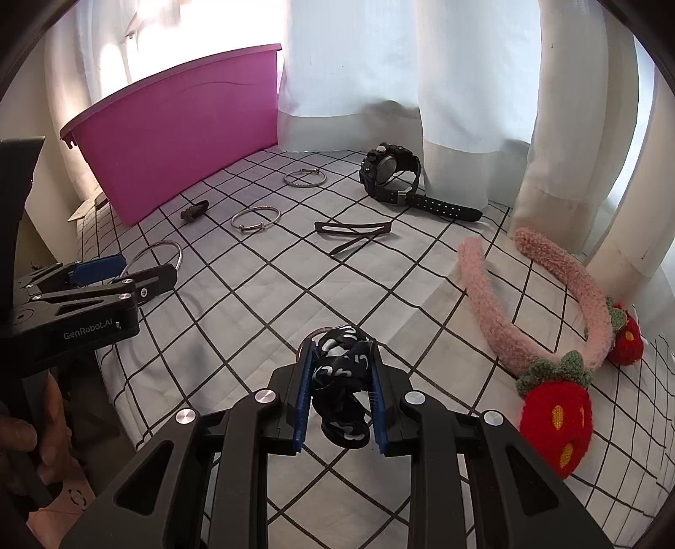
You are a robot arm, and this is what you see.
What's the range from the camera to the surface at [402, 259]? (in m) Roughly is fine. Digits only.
0.21
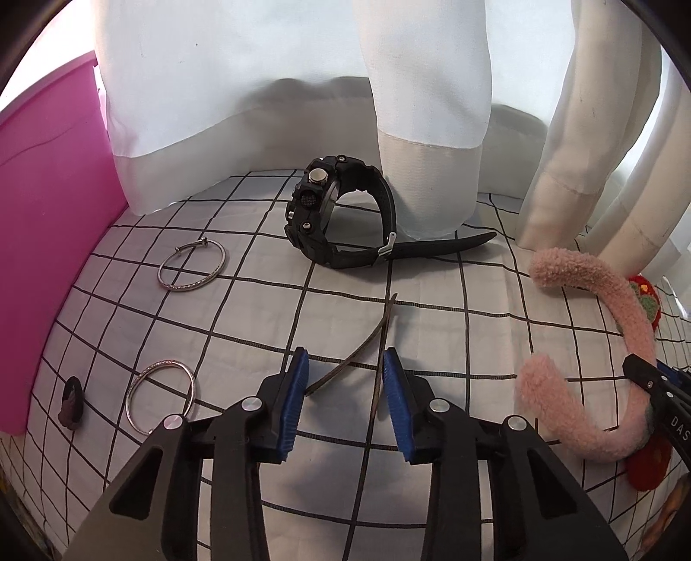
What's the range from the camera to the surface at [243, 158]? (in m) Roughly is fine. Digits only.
0.21
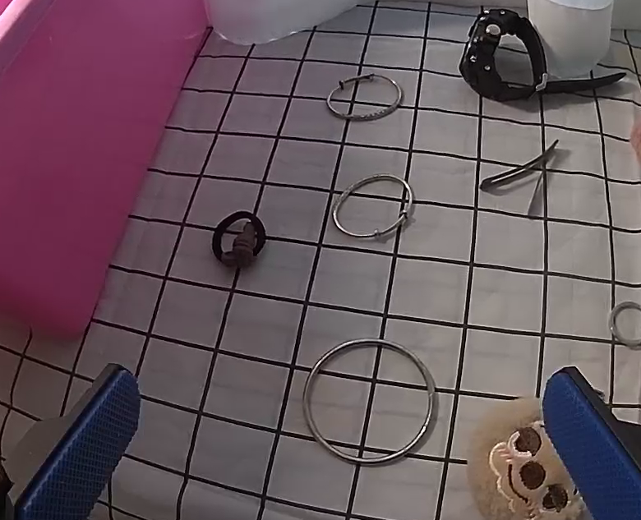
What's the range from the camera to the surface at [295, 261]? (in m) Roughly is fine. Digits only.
0.31
